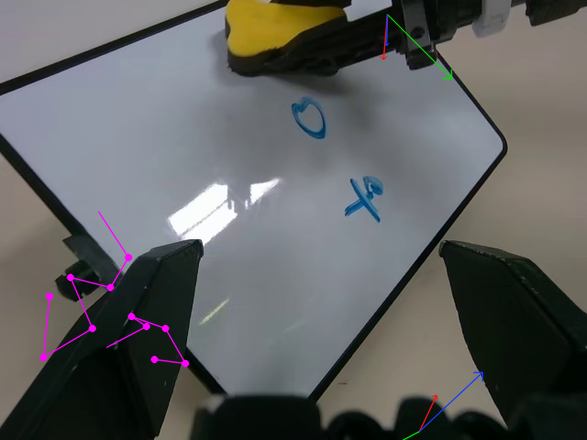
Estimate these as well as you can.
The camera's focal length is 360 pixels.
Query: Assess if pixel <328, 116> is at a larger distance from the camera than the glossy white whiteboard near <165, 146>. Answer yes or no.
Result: Yes.
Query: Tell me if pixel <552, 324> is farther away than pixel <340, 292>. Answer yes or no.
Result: No.
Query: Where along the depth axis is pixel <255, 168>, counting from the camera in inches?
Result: 7.1
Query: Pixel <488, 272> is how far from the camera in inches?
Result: 3.2
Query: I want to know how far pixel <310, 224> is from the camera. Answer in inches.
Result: 7.3
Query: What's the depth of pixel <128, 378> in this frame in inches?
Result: 2.4
